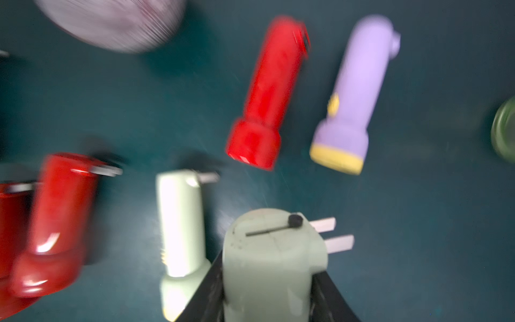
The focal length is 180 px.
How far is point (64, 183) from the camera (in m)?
0.165
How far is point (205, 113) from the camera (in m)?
0.194
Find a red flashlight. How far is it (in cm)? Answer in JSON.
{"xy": [254, 139], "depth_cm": 15.2}
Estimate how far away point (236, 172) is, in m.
0.194
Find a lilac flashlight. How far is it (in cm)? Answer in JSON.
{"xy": [340, 140], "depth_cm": 15.0}
